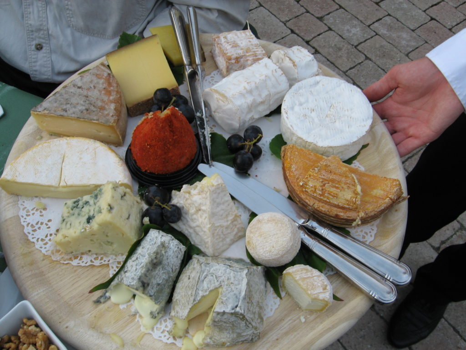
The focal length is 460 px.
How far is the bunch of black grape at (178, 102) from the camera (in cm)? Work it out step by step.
Endpoints: (153, 98), (193, 110)
Physical size ≈ 5.3 cm
Size in pixels = √((193 − 153)² + (110 − 98)²) = 42 px
Distance = focal length × physical size / size in pixels = 460 × 5.3 / 42 = 58.0 cm
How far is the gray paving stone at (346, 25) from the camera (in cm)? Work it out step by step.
Endpoints: (330, 13), (365, 40)
Physical size ≈ 10.7 cm
Size in pixels = √((365 − 330)² + (40 − 13)²) = 44 px
Distance = focal length × physical size / size in pixels = 460 × 10.7 / 44 = 111.9 cm
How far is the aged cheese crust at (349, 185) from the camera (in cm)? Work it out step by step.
Endpoints: (281, 150), (406, 197)
Physical size ≈ 14.9 cm
Size in pixels = √((406 − 281)² + (197 − 150)²) = 134 px
Distance = focal length × physical size / size in pixels = 460 × 14.9 / 134 = 51.1 cm
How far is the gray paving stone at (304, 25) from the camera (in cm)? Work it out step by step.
Endpoints: (286, 23), (328, 29)
Physical size ≈ 10.3 cm
Size in pixels = √((328 − 286)² + (29 − 23)²) = 42 px
Distance = focal length × physical size / size in pixels = 460 × 10.3 / 42 = 112.8 cm
